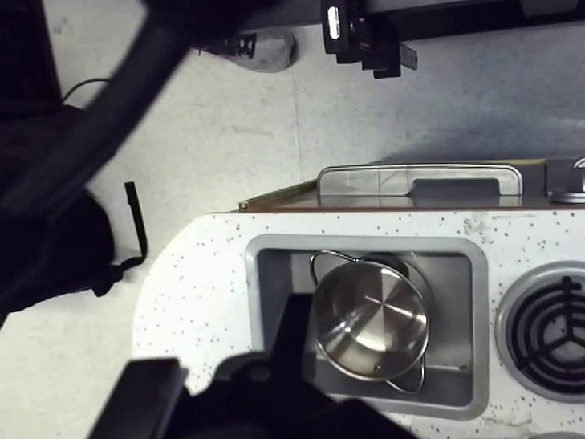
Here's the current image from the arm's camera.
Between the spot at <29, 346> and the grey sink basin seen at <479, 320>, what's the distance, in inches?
The direct distance between the spot at <29, 346> and the grey sink basin seen at <479, 320> works out to 54.4 in.
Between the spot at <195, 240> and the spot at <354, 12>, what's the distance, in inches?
The direct distance between the spot at <195, 240> and the spot at <354, 12> works out to 14.0 in.
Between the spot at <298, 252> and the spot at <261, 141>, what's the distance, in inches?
The direct distance between the spot at <298, 252> and the spot at <261, 141> works out to 25.0 in.
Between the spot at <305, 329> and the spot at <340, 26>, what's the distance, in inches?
The direct distance between the spot at <305, 329> and the spot at <340, 26> works out to 11.7 in.
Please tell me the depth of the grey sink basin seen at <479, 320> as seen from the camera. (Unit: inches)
The distance between the lens and the grey sink basin seen at <479, 320> is 21.8 in.
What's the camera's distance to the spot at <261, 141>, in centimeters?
Measured from the camera, the spot at <261, 141> is 126.1 cm away.
